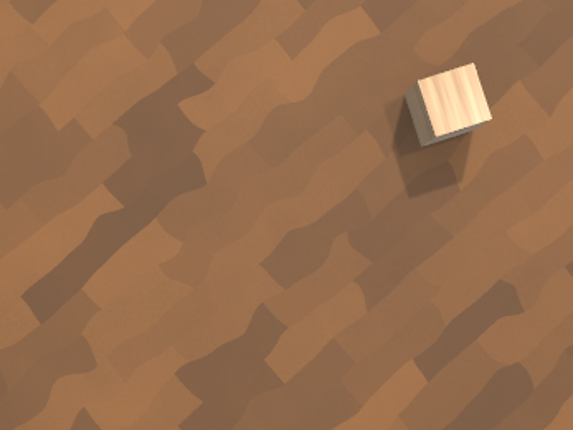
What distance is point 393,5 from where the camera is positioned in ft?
0.740

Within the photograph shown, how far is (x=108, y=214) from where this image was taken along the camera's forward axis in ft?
0.708

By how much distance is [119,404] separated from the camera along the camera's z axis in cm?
21.2

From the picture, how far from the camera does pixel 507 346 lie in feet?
0.720

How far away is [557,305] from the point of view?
221 millimetres

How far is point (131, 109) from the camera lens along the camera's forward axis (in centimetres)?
21.9

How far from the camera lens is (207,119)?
0.220 meters

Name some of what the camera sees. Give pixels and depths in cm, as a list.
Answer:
- block [448, 105]: 20.7 cm

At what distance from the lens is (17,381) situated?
21.0cm
